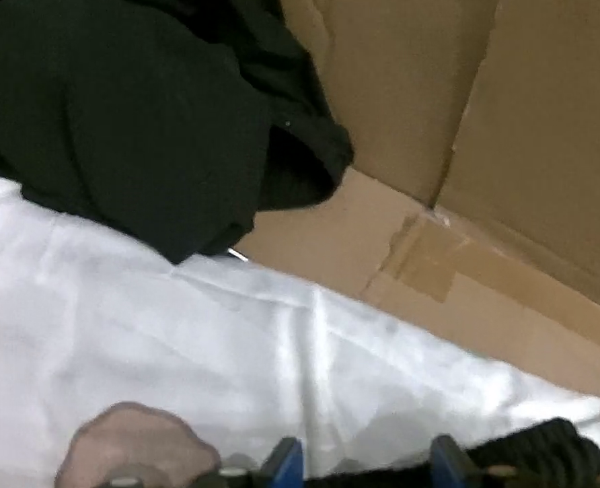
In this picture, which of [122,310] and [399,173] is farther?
[399,173]

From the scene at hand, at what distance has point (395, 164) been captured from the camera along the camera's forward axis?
0.315 m

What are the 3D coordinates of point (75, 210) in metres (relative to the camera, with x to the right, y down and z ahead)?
(-0.122, -0.022, 0.254)

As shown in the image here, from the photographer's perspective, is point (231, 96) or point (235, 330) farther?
point (231, 96)

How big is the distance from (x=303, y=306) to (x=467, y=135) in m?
0.138

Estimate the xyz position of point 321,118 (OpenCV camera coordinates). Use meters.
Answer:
(0.012, -0.076, 0.296)

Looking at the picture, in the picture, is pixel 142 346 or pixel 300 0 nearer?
pixel 142 346

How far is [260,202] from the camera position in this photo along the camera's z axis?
0.904 feet

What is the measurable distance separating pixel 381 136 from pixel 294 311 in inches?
5.52

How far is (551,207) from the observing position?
0.865 feet

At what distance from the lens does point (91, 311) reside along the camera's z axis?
21.8 cm

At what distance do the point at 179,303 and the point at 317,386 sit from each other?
0.074 m

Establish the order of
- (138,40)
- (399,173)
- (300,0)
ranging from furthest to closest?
(399,173) → (300,0) → (138,40)

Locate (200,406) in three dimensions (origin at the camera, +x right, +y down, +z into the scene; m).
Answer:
(-0.041, 0.064, 0.192)

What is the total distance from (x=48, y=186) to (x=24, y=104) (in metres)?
0.048

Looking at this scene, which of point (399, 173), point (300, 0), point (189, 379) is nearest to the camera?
point (189, 379)

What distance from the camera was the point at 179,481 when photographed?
0.174 metres

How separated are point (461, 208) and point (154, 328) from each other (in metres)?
0.194

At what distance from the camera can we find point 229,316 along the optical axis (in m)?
0.220

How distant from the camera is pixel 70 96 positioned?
231 millimetres

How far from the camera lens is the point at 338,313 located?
8.82 inches

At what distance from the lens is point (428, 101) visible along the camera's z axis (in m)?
0.275

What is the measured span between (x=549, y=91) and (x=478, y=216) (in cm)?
9.5
